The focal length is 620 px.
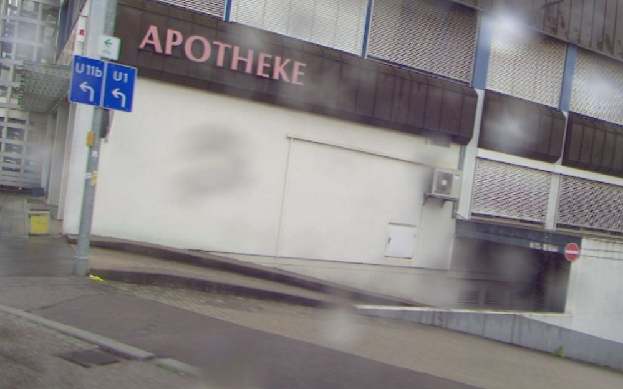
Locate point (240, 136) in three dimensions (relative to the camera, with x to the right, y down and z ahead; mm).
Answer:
(-1637, -1305, 14604)

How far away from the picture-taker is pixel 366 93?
50.9 ft

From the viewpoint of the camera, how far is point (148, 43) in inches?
352

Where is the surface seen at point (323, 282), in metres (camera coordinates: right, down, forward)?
(0.33, 2.15, 15.49)

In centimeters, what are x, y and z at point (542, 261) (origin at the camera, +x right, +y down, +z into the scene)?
(728, 203, 1880)

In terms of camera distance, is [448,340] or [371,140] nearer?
[448,340]

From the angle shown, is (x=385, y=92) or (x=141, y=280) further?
(x=385, y=92)

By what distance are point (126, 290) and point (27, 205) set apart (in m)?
12.7

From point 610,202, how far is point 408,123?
28.0 feet

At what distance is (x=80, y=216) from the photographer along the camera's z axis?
43.2 ft

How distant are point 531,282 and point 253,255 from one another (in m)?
9.17

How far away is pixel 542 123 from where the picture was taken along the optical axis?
18.1 meters

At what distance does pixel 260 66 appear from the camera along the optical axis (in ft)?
46.6

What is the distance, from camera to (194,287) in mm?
9539

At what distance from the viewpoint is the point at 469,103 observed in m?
16.9

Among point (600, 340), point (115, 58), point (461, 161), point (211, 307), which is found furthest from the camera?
point (461, 161)

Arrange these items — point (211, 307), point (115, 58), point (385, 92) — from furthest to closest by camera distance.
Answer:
point (385, 92), point (115, 58), point (211, 307)

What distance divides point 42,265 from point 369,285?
9269mm

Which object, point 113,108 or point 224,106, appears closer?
point 113,108

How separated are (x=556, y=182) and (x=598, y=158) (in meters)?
1.76

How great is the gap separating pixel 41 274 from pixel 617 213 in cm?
1818

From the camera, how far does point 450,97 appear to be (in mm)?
16594

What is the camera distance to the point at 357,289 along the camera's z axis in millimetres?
16080
